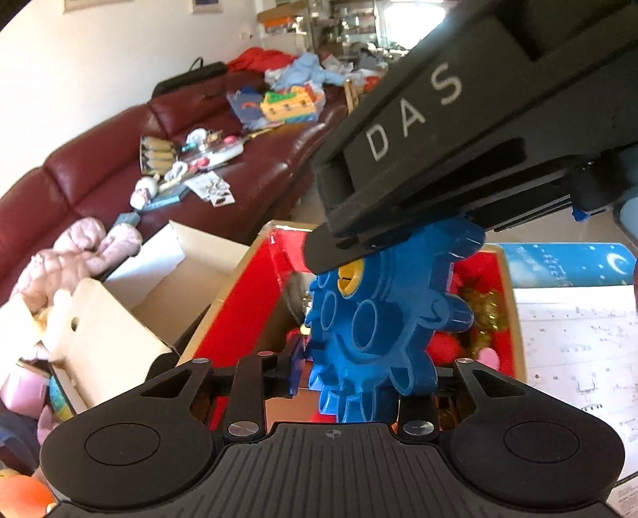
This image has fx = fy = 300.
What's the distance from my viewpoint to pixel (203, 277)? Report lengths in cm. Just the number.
68.0
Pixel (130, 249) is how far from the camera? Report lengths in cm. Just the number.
87.0
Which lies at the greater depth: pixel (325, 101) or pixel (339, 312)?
pixel (325, 101)
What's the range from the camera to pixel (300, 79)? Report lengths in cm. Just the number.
209.3
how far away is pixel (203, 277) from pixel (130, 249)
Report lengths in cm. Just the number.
44.2
